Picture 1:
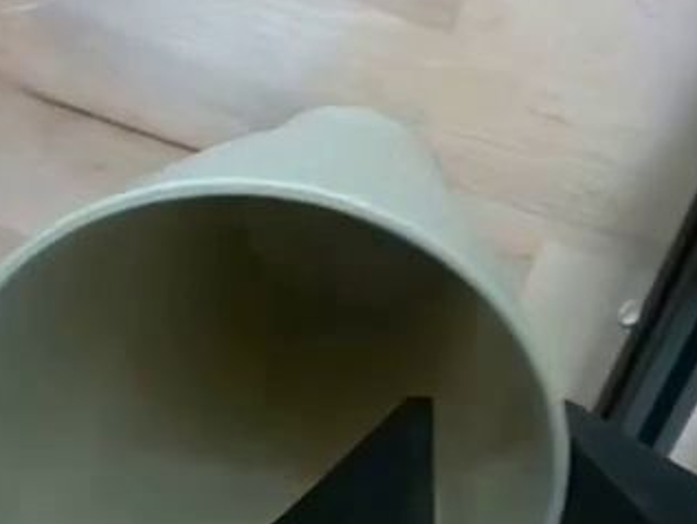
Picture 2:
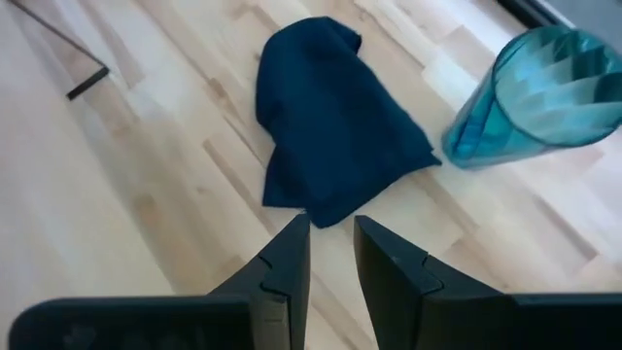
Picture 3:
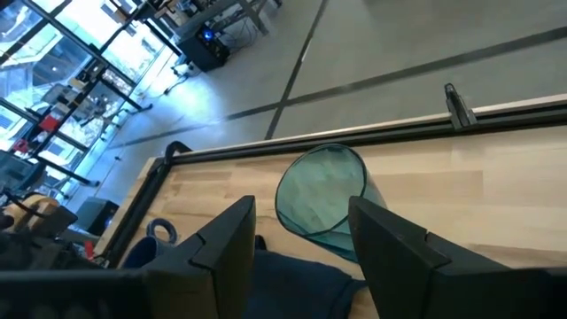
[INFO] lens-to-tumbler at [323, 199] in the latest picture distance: 296 millimeters
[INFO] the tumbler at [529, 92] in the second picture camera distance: 265 millimeters
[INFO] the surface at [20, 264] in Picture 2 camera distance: 241 millimeters
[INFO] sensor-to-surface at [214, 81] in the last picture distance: 3411 millimeters
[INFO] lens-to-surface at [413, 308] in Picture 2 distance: 65 millimeters
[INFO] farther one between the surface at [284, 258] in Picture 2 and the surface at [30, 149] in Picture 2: The surface at [30, 149] in Picture 2
